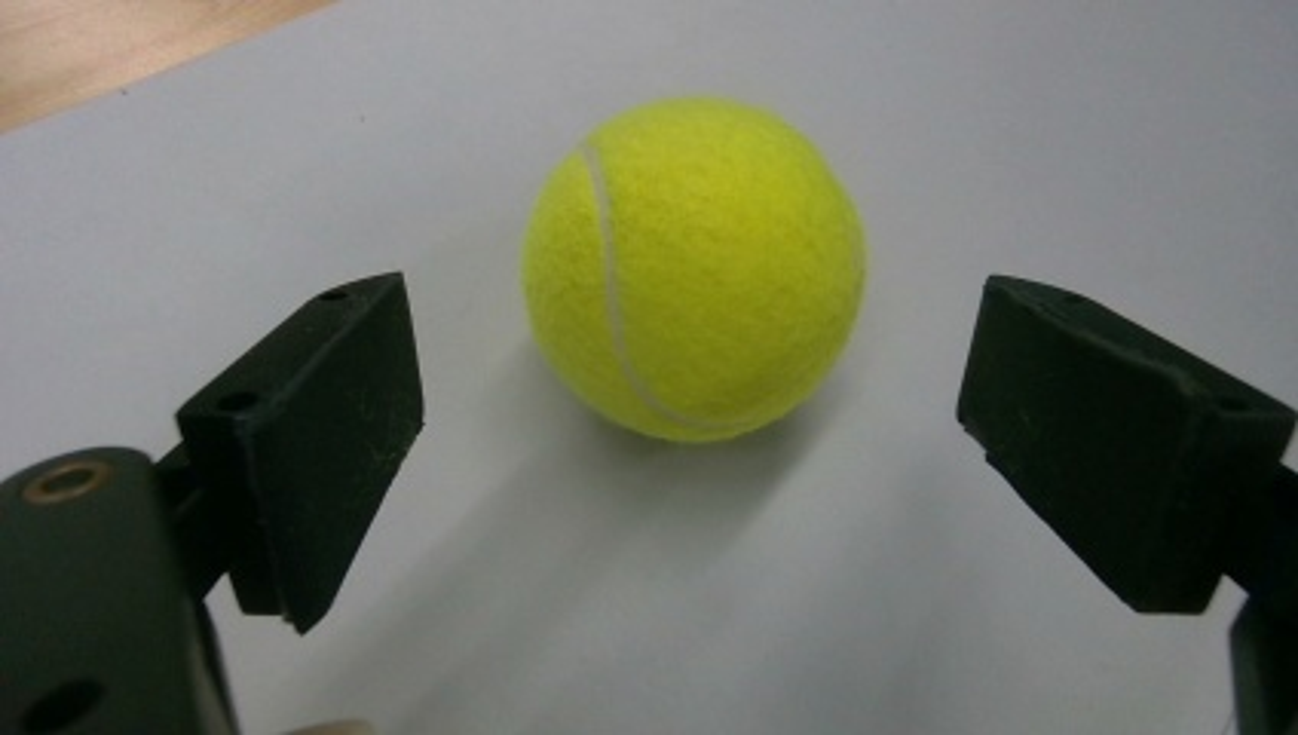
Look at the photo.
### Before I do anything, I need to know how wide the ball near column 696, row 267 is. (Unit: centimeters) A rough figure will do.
about 6 centimeters

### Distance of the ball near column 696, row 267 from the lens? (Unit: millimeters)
about 105 millimeters

